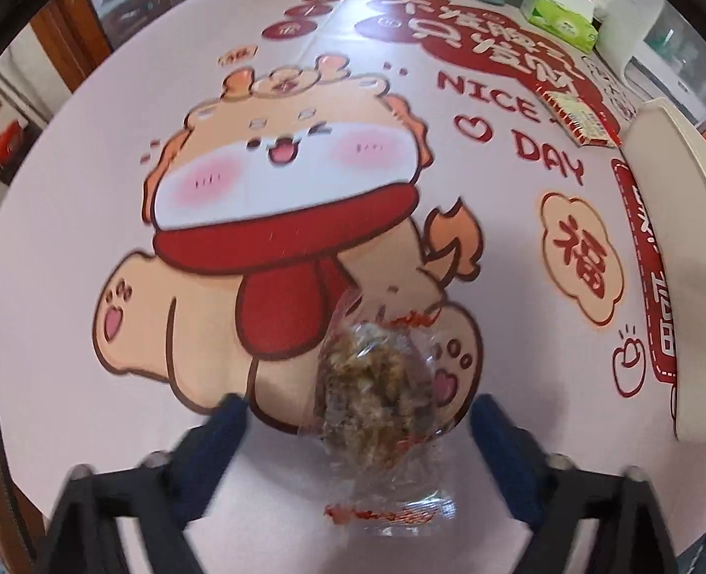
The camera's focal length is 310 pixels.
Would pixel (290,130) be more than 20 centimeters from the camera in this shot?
no
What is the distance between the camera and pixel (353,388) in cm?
Looking through the camera, pixel (353,388) is about 9.8 centimeters away.
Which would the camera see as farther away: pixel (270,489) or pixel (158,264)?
Of pixel (270,489) and pixel (158,264), the more distant from the viewpoint is pixel (158,264).
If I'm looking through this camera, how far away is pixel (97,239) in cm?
The estimated depth of pixel (97,239) from the camera is 14.3 centimeters.
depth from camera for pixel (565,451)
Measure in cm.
The scene depth at pixel (565,451) is 11.6 centimeters.
